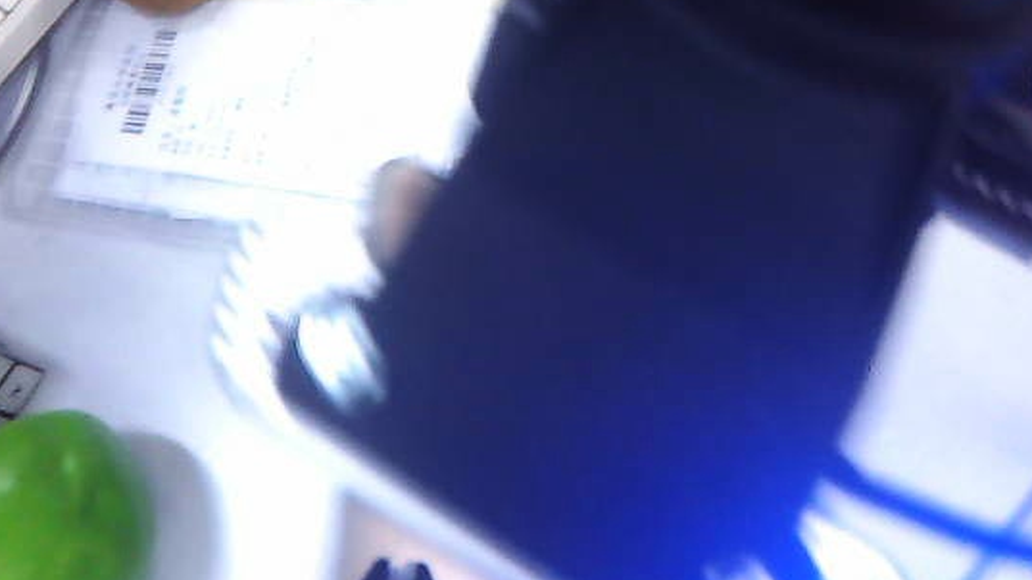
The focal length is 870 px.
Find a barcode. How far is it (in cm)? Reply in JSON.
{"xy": [147, 87], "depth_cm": 35.6}
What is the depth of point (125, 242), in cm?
34.1
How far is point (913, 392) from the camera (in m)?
0.292
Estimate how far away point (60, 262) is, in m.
0.341
